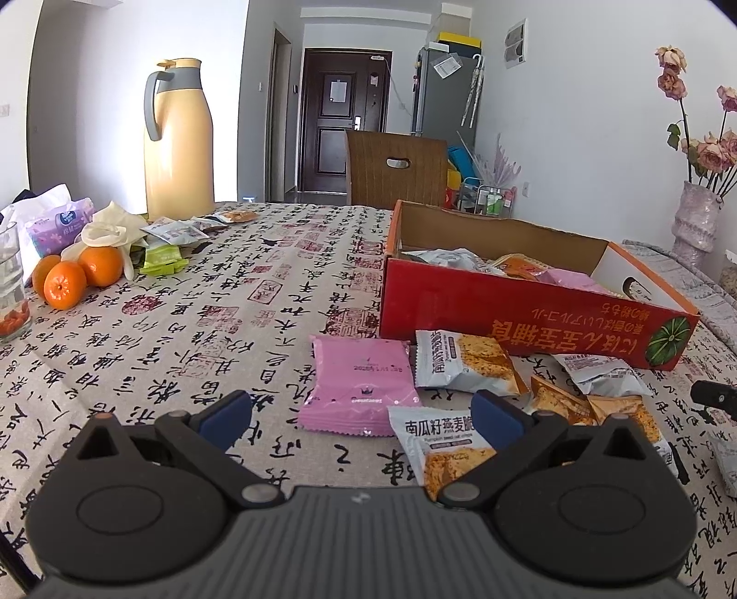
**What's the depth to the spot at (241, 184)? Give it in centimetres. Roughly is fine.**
about 259 cm

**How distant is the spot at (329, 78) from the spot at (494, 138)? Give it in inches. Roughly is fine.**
about 108 in

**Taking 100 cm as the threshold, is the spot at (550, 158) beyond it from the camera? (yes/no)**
yes

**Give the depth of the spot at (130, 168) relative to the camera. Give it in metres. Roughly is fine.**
about 2.34 m

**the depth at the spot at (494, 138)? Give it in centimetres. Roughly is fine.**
about 223 cm

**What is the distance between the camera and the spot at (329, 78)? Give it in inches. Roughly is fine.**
about 150 in

